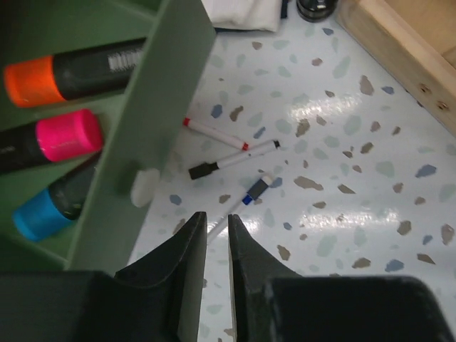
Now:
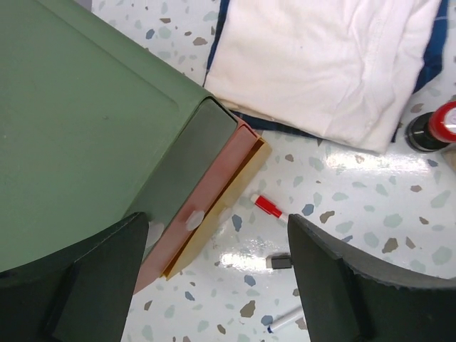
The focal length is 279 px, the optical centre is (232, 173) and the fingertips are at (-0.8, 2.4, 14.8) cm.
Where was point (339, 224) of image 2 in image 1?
[250, 118]
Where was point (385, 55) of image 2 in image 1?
out of view
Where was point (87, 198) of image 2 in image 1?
out of view
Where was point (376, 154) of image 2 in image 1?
[271, 34]
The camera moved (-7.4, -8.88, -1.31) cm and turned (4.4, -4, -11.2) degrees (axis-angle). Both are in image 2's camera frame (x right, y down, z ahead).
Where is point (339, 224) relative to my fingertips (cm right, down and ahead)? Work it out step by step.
Same point in image 1: (250, 118)
Lens distortion: small
Corrected for the turn = (250, 118) rotated by (-4.4, 4, 11.2) degrees = (278, 146)
Parallax in y = 146 - 224 = -78 px
Pixels from centre = 146 - 173 = -27 px
Depth = (focal length * move down - pixels from centre * move ahead) / parallax = (279 * (-8.88) - (-27) * (-1.31)) / (-78) = (-2477.52 - 35.37) / (-78) = -2512.89 / (-78) = 32.2 cm
Right of the camera = (x - centre x) * depth / focal length = (339 - 232) * 32.2 / 279 = 12.3 cm
Down from the camera = (y - centre y) * depth / focal length = (224 - 173) * 32.2 / 279 = 5.9 cm
Offset = (right, down, depth) - fingertips = (12.3, 5.9, 32.2) - (-0.8, 2.4, 14.8) = (13.1, 3.5, 17.4) cm
Is that point where the fingertips would close? no
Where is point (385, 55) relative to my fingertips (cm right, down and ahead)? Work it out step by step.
Same point in image 1: out of view, so can't triangulate
Estimated depth ≈ 28.5 cm
Right of the camera ≈ 15.8 cm
Down from the camera ≈ -12.2 cm
Offset = (right, down, depth) - fingertips = (15.8, -12.2, 28.5) - (-0.8, 2.4, 14.8) = (16.6, -14.6, 13.7) cm
Is that point where the fingertips would close? no
